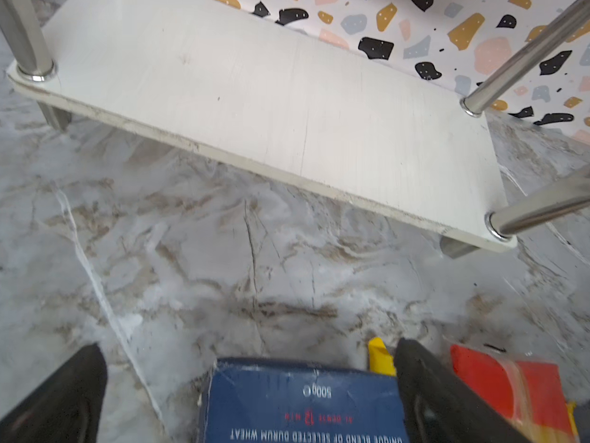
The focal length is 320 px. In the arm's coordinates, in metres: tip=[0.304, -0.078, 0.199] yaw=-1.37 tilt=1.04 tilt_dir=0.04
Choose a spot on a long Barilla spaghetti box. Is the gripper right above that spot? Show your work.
Long Barilla spaghetti box: pixel (272, 404)
Where the gripper would land: (187, 385)
Error right in the picture: about 0.046 m
Error up in the picture: about -0.011 m
Picture right, in the arm's axes = (cos(yaw), sin(yaw)) = (cos(-1.37), sin(-1.37)) = (0.199, -0.980)
Picture up, in the arm's axes = (-sin(yaw), cos(yaw)) = (0.980, 0.199)
Move = error right * picture right + error up * picture up = 0.046 * (0.199, -0.980) + (-0.011) * (0.980, 0.199) = (-0.002, -0.047) m
Goal = tip + move = (0.304, -0.078) + (-0.002, -0.047) = (0.302, -0.125) m
Length of the move = sqrt((-0.002)^2 + (-0.047)^2) = 0.047 m
Lined up (within 0.02 m)? 0.047 >= 0.02, so no
